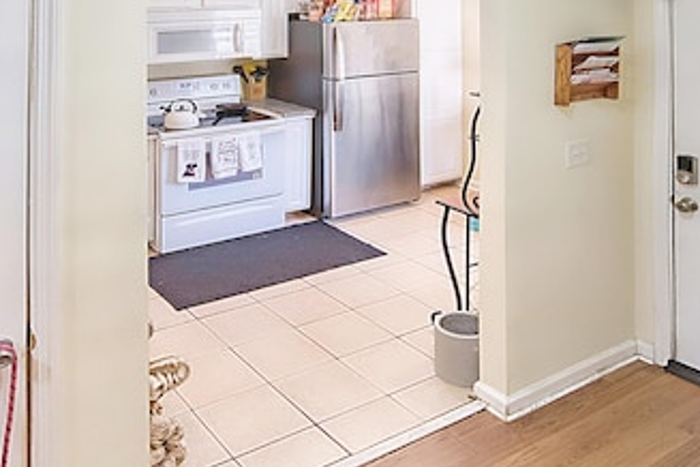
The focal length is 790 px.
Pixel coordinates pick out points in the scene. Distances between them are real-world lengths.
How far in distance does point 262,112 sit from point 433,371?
3112 mm

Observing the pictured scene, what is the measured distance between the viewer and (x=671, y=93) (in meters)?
3.66

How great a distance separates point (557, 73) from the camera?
3379mm

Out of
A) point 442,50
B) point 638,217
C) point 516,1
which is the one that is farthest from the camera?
point 442,50

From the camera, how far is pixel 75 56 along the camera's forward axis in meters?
2.09

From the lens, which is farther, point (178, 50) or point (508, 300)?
point (178, 50)

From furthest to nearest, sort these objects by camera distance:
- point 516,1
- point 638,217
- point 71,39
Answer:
point 638,217, point 516,1, point 71,39

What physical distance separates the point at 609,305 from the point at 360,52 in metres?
3.23

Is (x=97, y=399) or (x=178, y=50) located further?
(x=178, y=50)

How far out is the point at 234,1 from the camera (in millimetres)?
6092

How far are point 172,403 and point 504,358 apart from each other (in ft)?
4.96

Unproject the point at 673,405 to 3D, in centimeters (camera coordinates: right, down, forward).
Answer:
(142, 76, 356)

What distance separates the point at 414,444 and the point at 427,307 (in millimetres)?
1574

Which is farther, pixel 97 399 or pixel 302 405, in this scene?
pixel 302 405

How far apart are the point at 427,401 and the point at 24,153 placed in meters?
2.21

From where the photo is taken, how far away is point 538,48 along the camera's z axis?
10.8ft

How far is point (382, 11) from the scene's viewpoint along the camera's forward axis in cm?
655

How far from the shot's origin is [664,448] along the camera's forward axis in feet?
10.6

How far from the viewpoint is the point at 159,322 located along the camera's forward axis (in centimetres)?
453

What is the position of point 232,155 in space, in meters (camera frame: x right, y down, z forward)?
(-0.88, -0.58, 5.87)

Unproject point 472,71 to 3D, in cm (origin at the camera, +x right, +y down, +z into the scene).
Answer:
(108, -145, 721)

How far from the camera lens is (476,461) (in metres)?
3.15

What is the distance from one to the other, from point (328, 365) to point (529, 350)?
3.43ft
